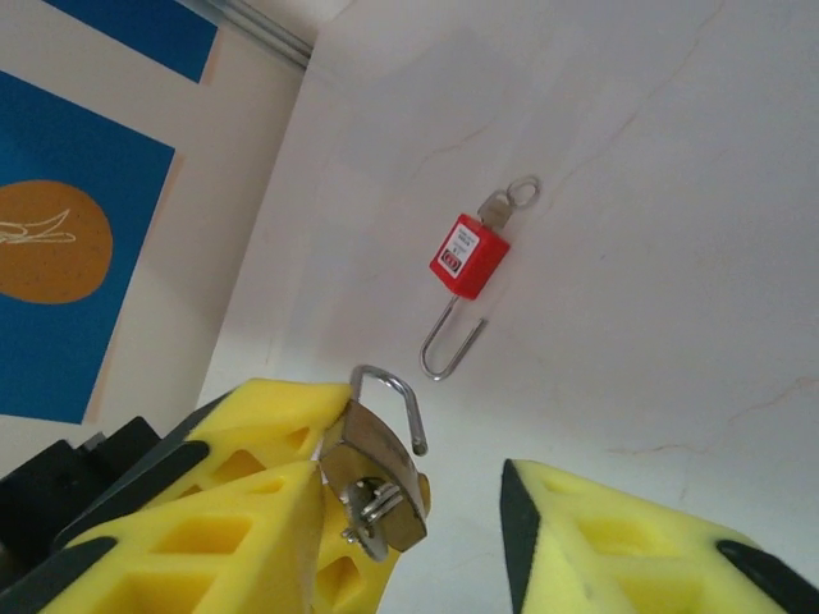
What's the straight-line gap from fingertip to the red padlock @ (469, 257)? Answer: 0.240 m
